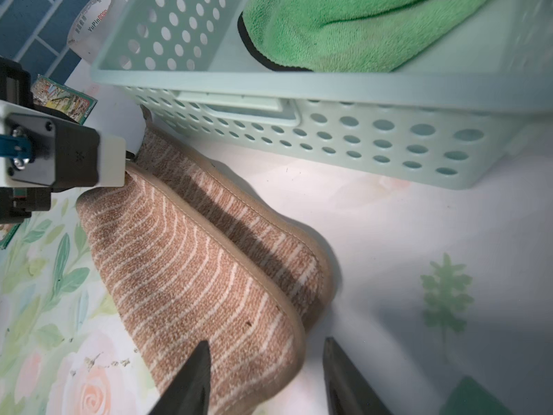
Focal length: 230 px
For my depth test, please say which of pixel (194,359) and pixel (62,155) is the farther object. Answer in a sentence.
Pixel (62,155) is the more distant one.
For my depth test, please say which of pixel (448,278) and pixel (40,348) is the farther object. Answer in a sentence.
Pixel (40,348) is the more distant one.
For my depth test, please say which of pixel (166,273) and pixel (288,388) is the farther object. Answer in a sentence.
Pixel (166,273) is the more distant one.
